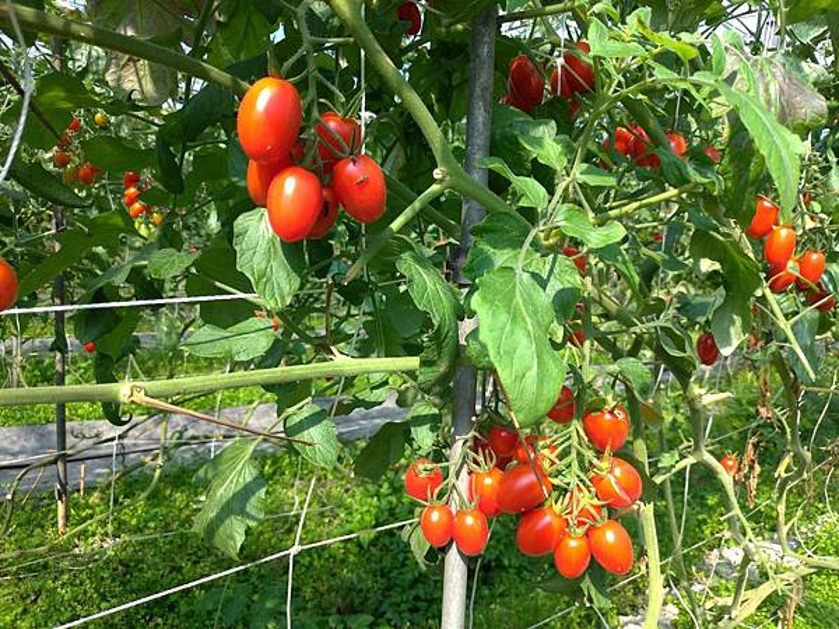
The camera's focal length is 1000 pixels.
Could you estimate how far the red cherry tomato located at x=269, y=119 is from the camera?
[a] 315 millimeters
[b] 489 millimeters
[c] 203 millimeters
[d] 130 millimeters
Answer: [b] 489 millimeters
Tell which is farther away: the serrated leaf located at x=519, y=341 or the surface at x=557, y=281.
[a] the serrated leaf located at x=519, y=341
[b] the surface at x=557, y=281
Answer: [b] the surface at x=557, y=281
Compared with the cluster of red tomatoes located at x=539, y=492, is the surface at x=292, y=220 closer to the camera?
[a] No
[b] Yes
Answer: [b] Yes
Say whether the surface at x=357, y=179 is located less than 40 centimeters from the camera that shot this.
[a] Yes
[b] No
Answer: [b] No
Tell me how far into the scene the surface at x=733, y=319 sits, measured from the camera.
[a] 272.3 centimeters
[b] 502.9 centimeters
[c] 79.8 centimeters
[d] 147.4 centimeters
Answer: [c] 79.8 centimeters
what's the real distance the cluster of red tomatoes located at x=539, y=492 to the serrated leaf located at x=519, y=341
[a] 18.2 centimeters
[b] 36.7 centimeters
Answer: [a] 18.2 centimeters
